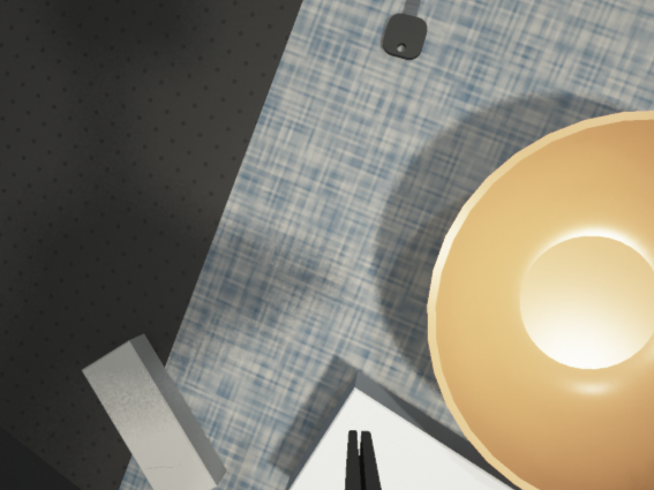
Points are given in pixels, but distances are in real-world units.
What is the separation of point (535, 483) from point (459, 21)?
0.650 ft

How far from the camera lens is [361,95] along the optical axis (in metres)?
0.25

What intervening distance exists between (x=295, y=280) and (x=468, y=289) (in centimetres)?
8.1

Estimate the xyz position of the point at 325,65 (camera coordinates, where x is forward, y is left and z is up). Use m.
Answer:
(0.247, 0.001, 0.085)

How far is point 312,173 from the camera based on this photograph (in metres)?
0.25

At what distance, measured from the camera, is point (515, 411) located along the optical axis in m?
0.22

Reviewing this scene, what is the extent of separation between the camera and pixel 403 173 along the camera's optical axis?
24.5 centimetres

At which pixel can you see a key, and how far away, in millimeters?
(407, 25), 239 millimeters

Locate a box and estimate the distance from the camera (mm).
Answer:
(408, 465), 224 mm

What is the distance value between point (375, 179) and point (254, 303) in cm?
8.5

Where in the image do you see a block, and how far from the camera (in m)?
(156, 423), 0.247 m

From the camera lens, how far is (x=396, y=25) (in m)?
0.24

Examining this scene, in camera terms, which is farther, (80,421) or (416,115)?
(80,421)

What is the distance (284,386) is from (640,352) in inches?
6.47

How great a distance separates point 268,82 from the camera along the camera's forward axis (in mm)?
252

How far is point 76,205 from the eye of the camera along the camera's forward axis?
0.27m

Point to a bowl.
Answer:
(578,318)

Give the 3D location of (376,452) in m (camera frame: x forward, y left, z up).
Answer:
(0.225, -0.021, -0.090)

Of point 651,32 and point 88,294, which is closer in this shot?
point 651,32

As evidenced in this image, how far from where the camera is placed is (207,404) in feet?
0.86

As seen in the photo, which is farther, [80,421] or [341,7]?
[80,421]
